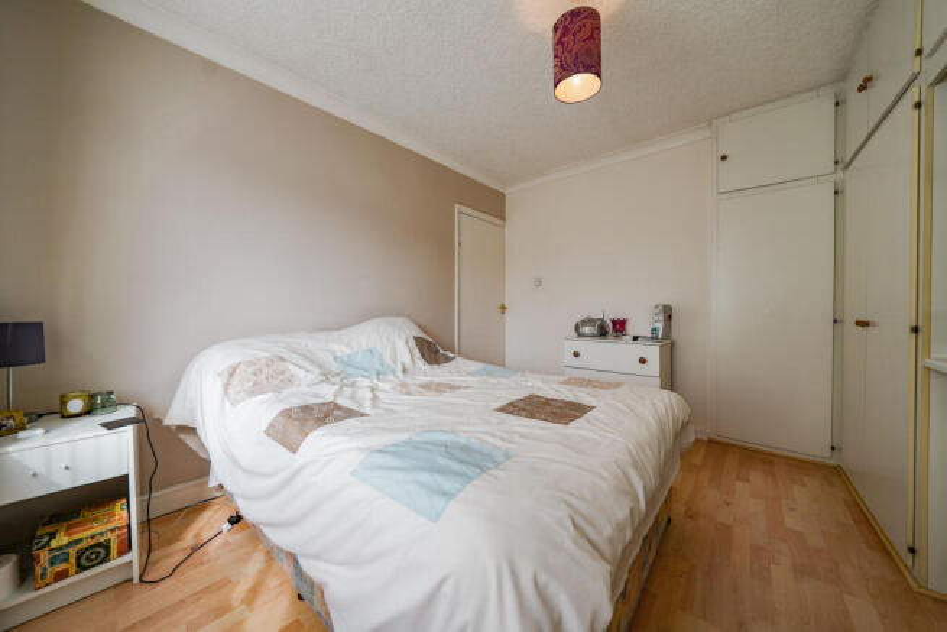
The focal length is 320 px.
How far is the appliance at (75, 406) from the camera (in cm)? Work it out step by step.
Edge pixels: (59, 404), (91, 404)
Actual size ≈ 13.5 cm
Apparent size = 91 - 59 = 32 px
Depth = focal length * actual size / apparent size = 320 * 13.5 / 32 = 135.0 cm
